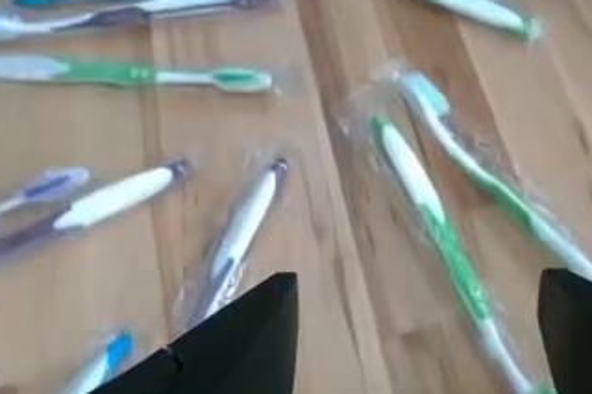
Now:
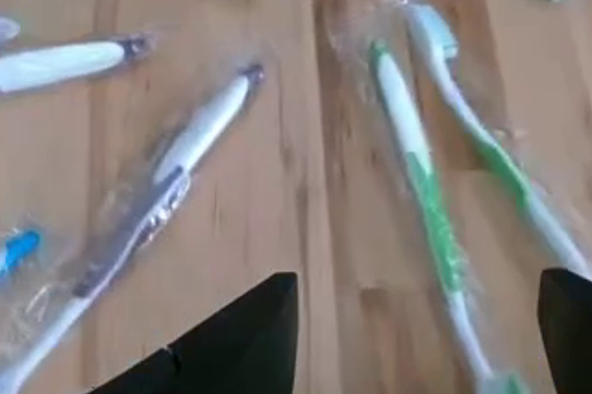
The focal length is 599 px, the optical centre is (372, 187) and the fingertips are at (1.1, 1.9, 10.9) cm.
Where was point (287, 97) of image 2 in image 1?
[311, 181]
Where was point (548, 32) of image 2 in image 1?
[530, 68]
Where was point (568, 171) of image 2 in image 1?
[572, 190]
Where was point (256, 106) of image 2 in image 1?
[285, 194]
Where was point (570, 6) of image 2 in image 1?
[546, 40]
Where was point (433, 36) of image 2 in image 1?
[425, 99]
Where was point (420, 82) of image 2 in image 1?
[423, 141]
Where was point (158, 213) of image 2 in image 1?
[219, 301]
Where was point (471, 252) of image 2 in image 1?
[492, 281]
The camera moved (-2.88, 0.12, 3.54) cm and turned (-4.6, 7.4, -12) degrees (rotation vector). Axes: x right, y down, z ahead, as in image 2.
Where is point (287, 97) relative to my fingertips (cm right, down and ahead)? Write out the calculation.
In image 1: (311, 181)
Lens distortion: small
With the camera's turn undone = (311, 181) rotated by (4.6, -7.4, 12) degrees = (239, 111)
Shift in x = 239 - 287 = -48 px
Pixels from centre = 239 - 372 = -133 px
Depth = (focal length * move right - pixels from centre * move ahead) / shift = (599 * (-2.88) - (-133) * 3.54) / (-48) = (-1725.12 - (-470.82)) / (-48) = -1254.3 / (-48) = 26.1 cm
Right of the camera = (x - centre x) * depth / focal length = (287 - 372) * 26.1 / 599 = -3.7 cm
Down from the camera = (y - centre y) * depth / focal length = (97 - 187) * 26.1 / 599 = -3.9 cm
From the fingertips = (right, down, depth) - fingertips = (-3.7, -3.9, 26.1) - (1.1, 1.9, 10.9) = (-4.8, -5.8, 15.2) cm
Would closing now pinch that exact spot? no
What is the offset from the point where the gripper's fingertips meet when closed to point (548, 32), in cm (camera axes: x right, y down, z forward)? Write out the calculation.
In image 1: (530, 68)
Lens distortion: small
With the camera's turn undone = (530, 68) rotated by (4.6, -7.4, 12) degrees = (478, 49)
Shift in x = 478 - 548 = -70 px
Pixels from centre = 478 - 372 = 106 px
Depth = (focal length * move right - pixels from centre * move ahead) / shift = (599 * (-2.88) - 106 * 3.54) / (-70) = (-1725.12 - 375.24) / (-70) = -2100.36 / (-70) = 30.0 cm
Right of the camera = (x - centre x) * depth / focal length = (548 - 372) * 30.0 / 599 = 8.8 cm
Down from the camera = (y - centre y) * depth / focal length = (32 - 187) * 30.0 / 599 = -7.8 cm
From the fingertips = (right, down, depth) - fingertips = (8.8, -7.8, 30.0) - (1.1, 1.9, 10.9) = (7.7, -9.7, 19.1) cm
Would closing now pinch that exact spot? no
